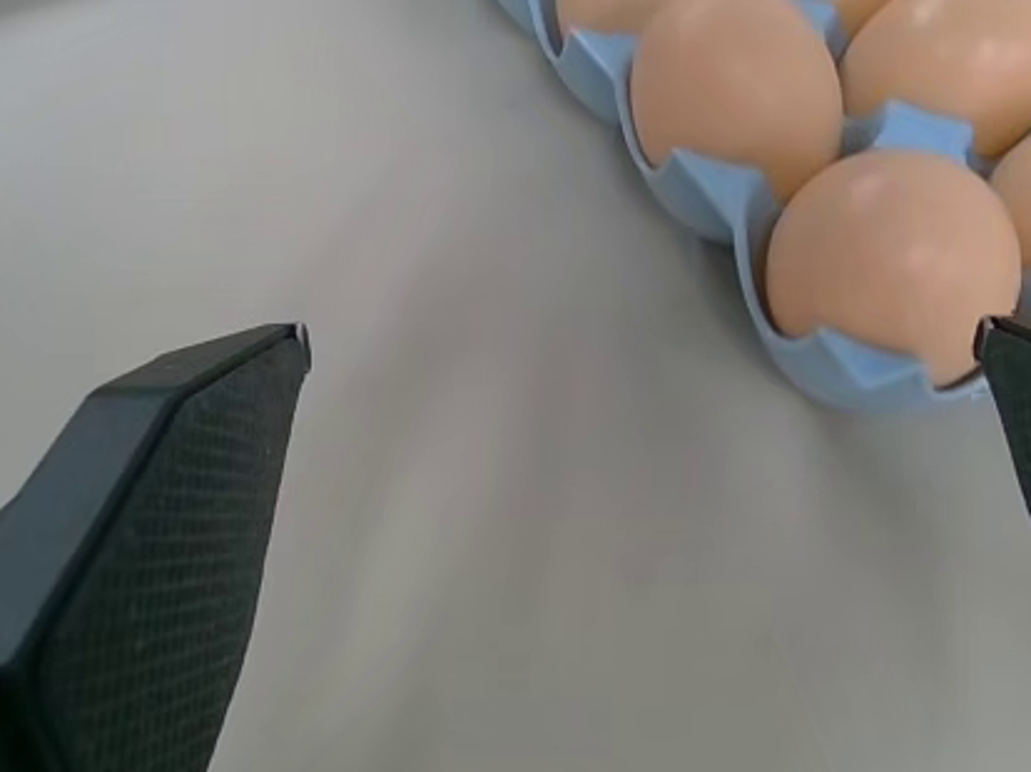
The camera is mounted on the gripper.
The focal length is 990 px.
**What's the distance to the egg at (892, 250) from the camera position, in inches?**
Roughly 6.1 inches.

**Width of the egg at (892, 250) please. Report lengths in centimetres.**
It's about 4.0 centimetres across.

